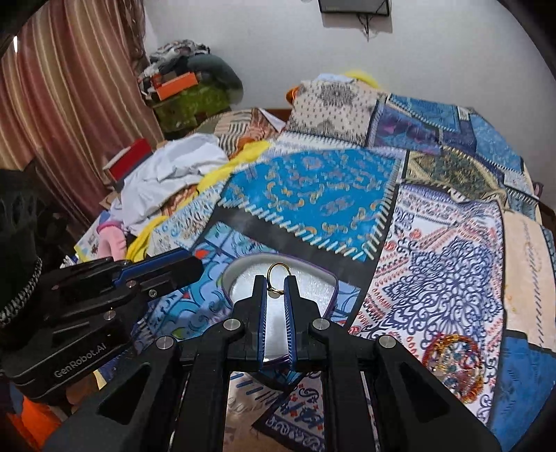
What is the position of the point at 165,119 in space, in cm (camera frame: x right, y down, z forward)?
(-81.9, -86.2, 136.2)

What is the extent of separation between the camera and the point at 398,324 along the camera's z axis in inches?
4.97

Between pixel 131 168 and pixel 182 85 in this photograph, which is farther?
pixel 182 85

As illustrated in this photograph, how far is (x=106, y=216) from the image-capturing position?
691mm

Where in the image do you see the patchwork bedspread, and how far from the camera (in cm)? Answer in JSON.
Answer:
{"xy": [313, 195], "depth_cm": 27.7}

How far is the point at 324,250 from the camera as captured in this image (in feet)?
0.746

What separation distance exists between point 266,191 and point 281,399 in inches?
9.26

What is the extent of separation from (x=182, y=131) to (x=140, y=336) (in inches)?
61.50

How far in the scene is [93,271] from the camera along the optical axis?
113mm

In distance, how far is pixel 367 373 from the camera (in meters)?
0.062

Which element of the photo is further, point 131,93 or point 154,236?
point 131,93

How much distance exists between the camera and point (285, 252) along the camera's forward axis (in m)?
0.233

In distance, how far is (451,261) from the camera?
144 millimetres

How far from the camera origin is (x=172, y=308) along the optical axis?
0.684ft

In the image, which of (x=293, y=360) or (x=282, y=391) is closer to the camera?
(x=293, y=360)

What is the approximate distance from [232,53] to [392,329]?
5.882 ft

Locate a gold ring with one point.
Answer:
[276,278]

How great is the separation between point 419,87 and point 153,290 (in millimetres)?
1520

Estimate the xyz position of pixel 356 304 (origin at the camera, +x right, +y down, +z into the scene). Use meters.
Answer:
(0.080, 0.069, 0.181)
